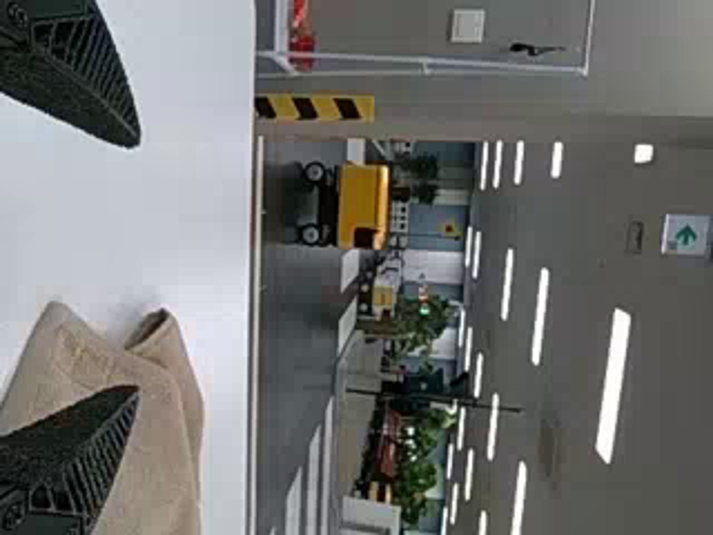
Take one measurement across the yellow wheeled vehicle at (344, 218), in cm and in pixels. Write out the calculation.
Actual size ≈ 71.2 cm
Opposite edges: (343, 248), (346, 166)
Size in the image = √((346 - 343)² + (248 - 166)²) = 82 px
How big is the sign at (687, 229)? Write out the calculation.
Actual size ≈ 22.9 cm
Opposite edges: (687, 215), (687, 255)
Size in the image = 255 - 215 = 40 px
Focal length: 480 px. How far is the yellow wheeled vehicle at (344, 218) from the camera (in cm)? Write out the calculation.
Distance from the camera = focal length × actual size / size in the image = 480 × 71.2 / 82 = 416.8 cm
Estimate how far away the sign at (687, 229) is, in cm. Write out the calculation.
Distance from the camera = focal length × actual size / size in the image = 480 × 22.9 / 40 = 274.8 cm
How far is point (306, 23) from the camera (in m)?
1.943
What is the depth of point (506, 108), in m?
1.955
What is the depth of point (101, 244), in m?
0.344
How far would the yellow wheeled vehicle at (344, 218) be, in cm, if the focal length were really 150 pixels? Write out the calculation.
Distance from the camera = focal length × actual size / size in the image = 150 × 71.2 / 82 = 130.2 cm
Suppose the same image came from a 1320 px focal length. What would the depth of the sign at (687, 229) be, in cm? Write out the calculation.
Distance from the camera = focal length × actual size / size in the image = 1320 × 22.9 / 40 = 755.7 cm
